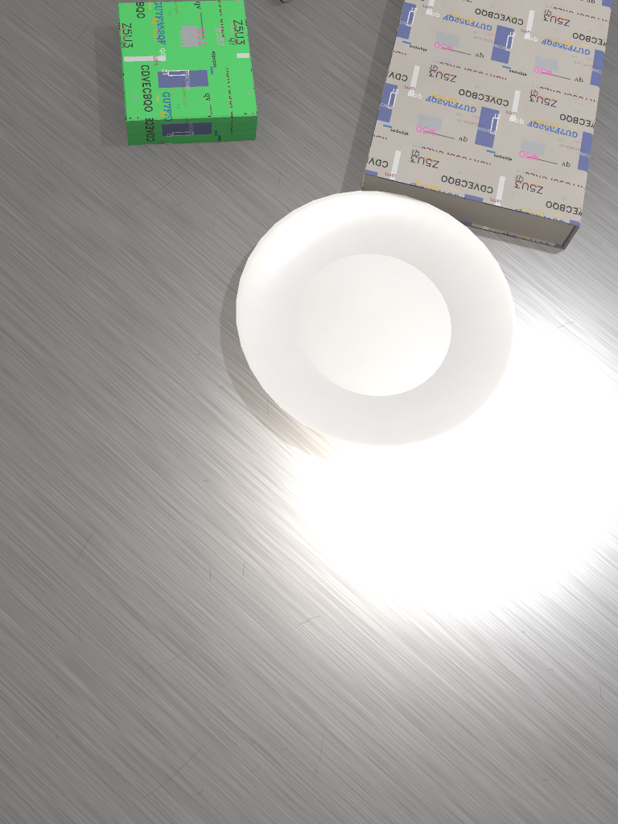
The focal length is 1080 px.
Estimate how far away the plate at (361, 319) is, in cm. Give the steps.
Actual size ≈ 15.6 cm
Edges: (236, 319), (515, 319)
Apparent size = 515 - 236 = 279 px
Depth = focal length · actual size / apparent size = 1080 · 15.6 / 279 = 60.4 cm
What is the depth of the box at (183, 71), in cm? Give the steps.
Actual size ≈ 7.5 cm
Edges: (123, 74), (251, 68)
Apparent size = √((251 - 123)² + (74 - 68)²) = 128 px
Depth = focal length · actual size / apparent size = 1080 · 7.5 / 128 = 63.3 cm
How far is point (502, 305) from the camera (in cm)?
60.9
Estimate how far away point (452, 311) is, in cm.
61.6
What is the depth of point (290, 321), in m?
0.602
